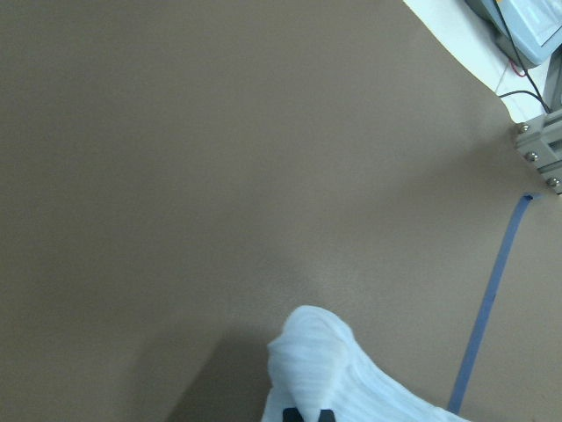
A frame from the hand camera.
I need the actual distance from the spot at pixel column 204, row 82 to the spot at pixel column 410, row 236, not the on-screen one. About 164 mm, straight-line.
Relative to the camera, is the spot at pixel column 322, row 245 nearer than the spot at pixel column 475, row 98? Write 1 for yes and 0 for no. 1
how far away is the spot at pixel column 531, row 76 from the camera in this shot Depth: 610 mm.
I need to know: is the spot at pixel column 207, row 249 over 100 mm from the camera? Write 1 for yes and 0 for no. 1
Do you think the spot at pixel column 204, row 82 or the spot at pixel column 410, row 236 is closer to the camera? The spot at pixel column 204, row 82 is nearer.
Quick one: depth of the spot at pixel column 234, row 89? 240 mm.
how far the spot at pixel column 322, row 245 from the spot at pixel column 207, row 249 It's about 70 mm.
